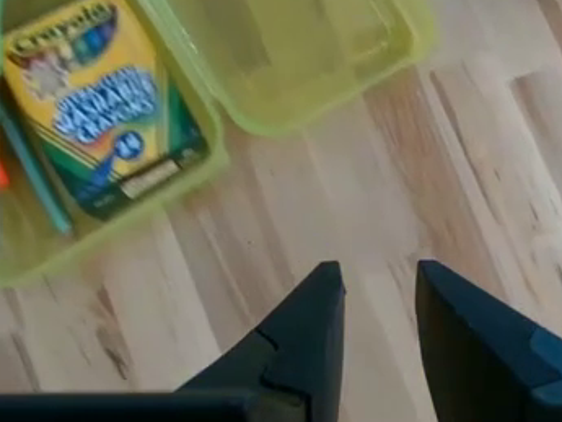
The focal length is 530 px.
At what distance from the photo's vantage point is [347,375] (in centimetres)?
29.5

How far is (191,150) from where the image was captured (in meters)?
0.29

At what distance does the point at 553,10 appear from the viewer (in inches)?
12.91

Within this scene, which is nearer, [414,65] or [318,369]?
[318,369]

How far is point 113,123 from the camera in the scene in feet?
0.92

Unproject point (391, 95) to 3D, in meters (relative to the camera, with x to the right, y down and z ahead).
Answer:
(0.069, -0.071, 0.318)

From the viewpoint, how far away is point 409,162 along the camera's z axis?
313 millimetres

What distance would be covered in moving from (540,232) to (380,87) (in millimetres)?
132

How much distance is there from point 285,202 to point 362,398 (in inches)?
4.63

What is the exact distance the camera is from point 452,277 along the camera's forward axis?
9.4 centimetres

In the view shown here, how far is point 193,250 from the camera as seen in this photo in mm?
304

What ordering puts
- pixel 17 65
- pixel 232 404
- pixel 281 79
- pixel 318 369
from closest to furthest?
pixel 232 404, pixel 318 369, pixel 17 65, pixel 281 79

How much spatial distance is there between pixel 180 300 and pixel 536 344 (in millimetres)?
251

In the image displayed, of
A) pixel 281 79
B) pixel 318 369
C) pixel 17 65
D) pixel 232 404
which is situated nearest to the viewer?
pixel 232 404

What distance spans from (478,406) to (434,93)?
0.905ft

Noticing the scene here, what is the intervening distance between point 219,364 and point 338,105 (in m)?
0.27

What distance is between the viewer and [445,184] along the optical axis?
1.021 feet

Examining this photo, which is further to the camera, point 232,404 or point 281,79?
point 281,79

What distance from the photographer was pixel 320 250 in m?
0.30

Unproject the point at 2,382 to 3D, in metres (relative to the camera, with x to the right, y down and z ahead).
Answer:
(-0.144, 0.089, 0.292)

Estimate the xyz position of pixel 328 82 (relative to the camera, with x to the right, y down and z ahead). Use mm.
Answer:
(30, -79, 318)

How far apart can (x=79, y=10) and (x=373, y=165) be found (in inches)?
7.20
